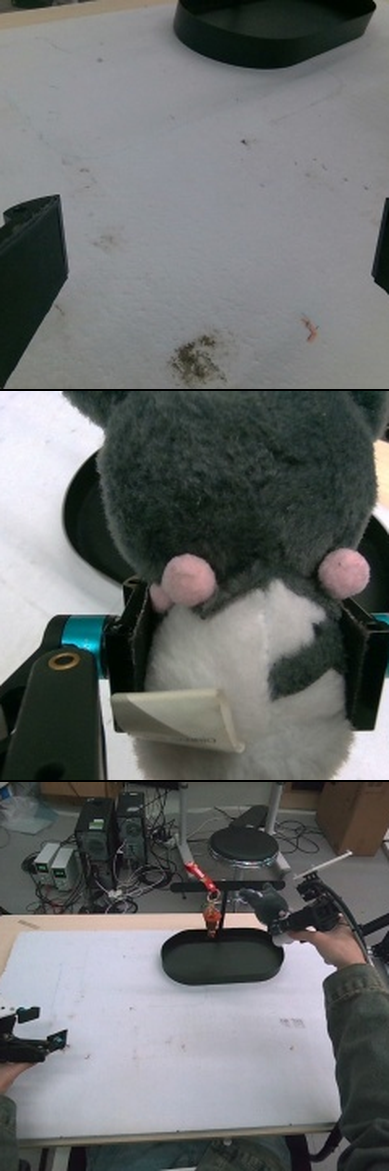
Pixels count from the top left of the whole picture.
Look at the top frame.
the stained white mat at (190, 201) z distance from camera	212 mm
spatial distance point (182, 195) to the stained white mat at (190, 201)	7 mm
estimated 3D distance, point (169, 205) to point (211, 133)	82 mm
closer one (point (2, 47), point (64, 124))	Point (64, 124)
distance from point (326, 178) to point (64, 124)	188 mm
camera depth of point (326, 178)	247 mm
